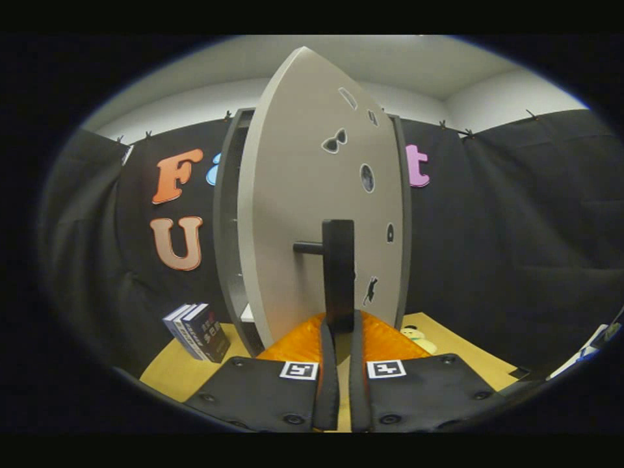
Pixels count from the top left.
**Question:** Distance from camera to point (x=516, y=168) minus distance to point (x=265, y=369): what is it? Roughly is fine.
**Answer:** 592mm more distance.

**Question:** How much is the distance from point (x=232, y=169) to point (x=439, y=244)? Roughly is fine.
**Answer:** I get 981mm.

**Question:** How far does point (x=450, y=278) lie from the point of view of this shot? Roughly is fine.
**Answer:** Depth: 933mm.

